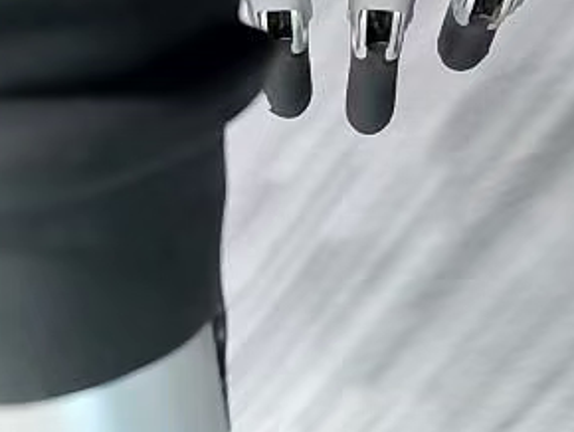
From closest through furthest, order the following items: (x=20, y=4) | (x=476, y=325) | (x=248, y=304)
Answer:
(x=20, y=4), (x=476, y=325), (x=248, y=304)

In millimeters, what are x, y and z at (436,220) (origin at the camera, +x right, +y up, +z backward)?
(151, -4, -601)

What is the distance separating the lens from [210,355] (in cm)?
7.1

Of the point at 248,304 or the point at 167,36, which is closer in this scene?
the point at 167,36

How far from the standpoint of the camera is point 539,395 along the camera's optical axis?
55.3 centimetres

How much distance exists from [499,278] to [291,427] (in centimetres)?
29.0

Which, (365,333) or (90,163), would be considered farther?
(365,333)

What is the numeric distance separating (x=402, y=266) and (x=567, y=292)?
6.24 inches

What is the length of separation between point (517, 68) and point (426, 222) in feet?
0.583

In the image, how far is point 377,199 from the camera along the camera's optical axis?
0.636 m

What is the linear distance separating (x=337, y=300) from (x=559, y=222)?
24.5 centimetres

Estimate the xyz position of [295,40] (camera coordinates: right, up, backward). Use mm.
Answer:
(2, 42, -138)

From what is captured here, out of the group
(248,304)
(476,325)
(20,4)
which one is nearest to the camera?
(20,4)

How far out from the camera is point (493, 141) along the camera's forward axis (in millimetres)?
568

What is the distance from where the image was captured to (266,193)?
2.339 feet

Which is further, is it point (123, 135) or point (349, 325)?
point (349, 325)

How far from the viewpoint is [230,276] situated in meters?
0.742

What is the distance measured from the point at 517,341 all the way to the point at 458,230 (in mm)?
115

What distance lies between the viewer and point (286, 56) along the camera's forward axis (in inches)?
5.48

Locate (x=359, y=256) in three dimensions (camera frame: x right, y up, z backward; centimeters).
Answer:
(7.8, -4.1, -64.7)

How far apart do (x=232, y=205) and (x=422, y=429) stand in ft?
1.069

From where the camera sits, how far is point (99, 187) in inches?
2.09

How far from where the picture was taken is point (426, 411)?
24.05 inches
